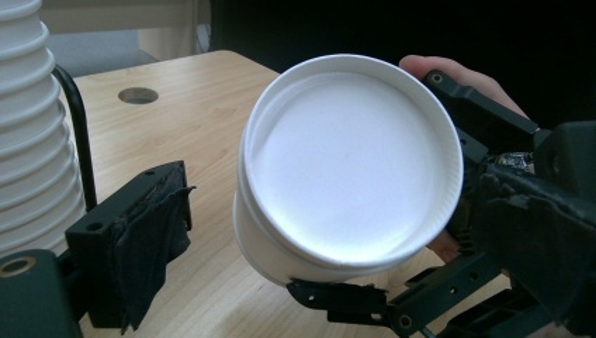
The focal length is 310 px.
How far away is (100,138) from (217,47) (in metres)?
1.397

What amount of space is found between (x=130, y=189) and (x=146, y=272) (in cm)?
2.5

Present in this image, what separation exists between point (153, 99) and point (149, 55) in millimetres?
2034

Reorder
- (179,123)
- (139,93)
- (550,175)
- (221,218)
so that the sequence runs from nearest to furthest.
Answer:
(550,175) → (221,218) → (179,123) → (139,93)

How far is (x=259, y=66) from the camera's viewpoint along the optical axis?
0.584m

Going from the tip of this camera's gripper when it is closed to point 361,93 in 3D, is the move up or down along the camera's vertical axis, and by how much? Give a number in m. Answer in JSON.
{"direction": "up", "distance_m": 0.021}

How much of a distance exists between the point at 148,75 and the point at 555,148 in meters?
0.502

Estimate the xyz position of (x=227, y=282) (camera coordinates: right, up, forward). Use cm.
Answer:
(-5.3, -8.5, 22.9)

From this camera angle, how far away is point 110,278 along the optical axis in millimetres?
74

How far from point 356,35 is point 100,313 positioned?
112.5 cm

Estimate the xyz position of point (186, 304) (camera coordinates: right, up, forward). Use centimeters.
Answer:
(-7.7, -9.4, 21.0)

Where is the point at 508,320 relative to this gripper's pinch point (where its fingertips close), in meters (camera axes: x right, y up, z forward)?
(0.073, -0.058, 0.008)

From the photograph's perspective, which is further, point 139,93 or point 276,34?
point 276,34

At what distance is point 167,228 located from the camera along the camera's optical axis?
0.096 meters

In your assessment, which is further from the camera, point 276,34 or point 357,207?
point 276,34

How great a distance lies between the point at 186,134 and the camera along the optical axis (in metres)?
0.366

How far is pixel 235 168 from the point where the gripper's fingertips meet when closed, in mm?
236

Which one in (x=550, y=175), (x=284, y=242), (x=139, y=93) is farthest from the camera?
(x=139, y=93)

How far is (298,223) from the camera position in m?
0.068

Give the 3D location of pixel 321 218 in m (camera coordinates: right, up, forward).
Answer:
(0.005, -0.011, 0.069)

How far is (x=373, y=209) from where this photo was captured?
71 millimetres

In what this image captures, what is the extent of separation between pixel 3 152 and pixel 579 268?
0.690 ft

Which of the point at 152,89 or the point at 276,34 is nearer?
the point at 152,89

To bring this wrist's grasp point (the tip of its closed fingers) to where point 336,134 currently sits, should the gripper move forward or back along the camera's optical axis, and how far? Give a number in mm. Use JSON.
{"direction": "back", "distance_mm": 36}

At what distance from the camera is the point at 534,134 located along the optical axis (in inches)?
4.59

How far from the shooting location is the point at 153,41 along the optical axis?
206.3cm

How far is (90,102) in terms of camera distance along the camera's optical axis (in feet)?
1.236
